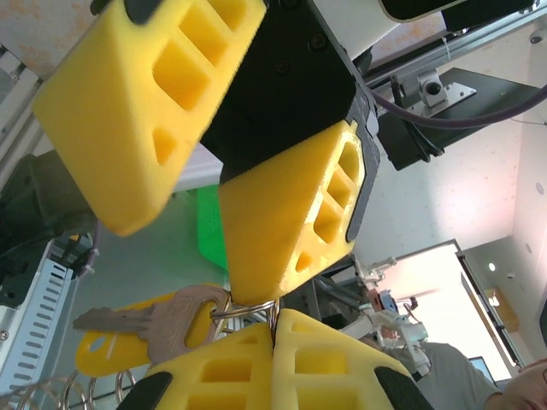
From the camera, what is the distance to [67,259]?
453 millimetres

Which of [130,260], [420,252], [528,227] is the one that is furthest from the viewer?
[528,227]

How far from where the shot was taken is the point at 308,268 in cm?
9.3

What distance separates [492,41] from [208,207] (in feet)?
2.121

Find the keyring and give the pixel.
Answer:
(226, 313)

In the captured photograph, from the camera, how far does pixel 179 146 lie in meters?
0.065

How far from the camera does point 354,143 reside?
0.111 meters

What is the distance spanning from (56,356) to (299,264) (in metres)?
0.429

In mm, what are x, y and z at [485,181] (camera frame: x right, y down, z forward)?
(2574, -290, 3979)

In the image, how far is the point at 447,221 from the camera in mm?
4502

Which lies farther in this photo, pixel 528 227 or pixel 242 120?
pixel 528 227

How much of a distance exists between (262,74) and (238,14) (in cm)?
4.1

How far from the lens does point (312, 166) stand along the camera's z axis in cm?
10.5

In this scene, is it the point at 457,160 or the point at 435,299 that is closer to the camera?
the point at 435,299

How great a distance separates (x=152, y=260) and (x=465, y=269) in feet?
10.936

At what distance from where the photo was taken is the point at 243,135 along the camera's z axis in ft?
0.464

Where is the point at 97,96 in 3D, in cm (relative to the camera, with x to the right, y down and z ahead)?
(-3.1, -2.0, 6.1)

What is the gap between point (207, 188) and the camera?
805 mm
